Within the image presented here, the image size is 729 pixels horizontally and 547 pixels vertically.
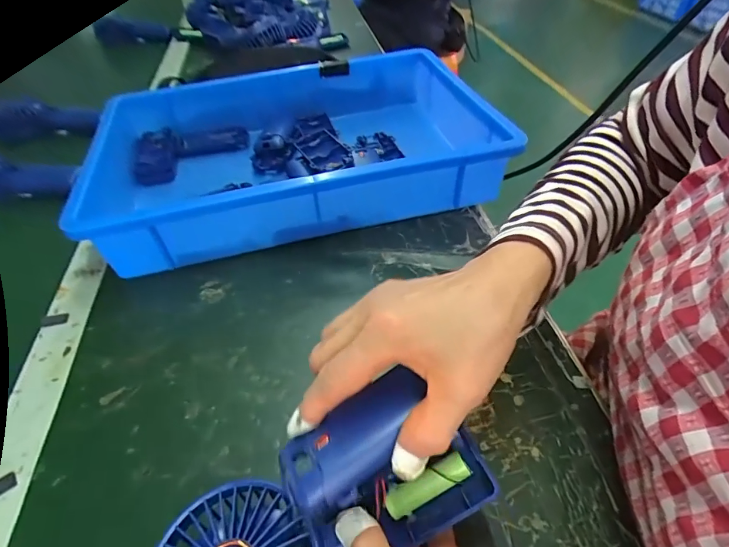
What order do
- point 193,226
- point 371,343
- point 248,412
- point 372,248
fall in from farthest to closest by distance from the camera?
point 372,248 → point 193,226 → point 248,412 → point 371,343

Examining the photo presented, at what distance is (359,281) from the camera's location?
1.310ft

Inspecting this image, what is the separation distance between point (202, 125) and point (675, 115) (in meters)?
0.53

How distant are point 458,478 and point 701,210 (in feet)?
0.59

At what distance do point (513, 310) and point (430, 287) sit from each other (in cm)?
4.3

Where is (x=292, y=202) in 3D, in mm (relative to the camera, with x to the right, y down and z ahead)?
(-67, -66, 388)

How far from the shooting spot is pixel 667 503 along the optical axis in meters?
0.18

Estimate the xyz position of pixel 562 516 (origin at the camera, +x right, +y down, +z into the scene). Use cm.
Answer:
(12.0, 14.8, 25.4)

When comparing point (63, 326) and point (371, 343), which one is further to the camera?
point (63, 326)

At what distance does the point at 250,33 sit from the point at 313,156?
1.434ft

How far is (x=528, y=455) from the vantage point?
281 millimetres

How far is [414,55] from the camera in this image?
0.60 m

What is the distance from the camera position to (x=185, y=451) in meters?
0.29

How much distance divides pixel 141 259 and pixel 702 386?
0.42 metres

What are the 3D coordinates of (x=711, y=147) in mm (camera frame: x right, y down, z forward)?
(183, -67, 221)

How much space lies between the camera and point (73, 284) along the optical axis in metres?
0.41

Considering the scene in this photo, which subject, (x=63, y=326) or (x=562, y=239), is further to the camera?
(x=63, y=326)

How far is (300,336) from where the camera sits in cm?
35.9

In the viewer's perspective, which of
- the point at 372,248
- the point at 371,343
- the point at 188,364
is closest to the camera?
the point at 371,343

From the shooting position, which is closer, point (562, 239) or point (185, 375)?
point (562, 239)

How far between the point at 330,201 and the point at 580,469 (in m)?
0.29

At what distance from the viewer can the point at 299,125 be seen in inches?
23.45

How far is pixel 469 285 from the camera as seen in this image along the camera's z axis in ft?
0.70
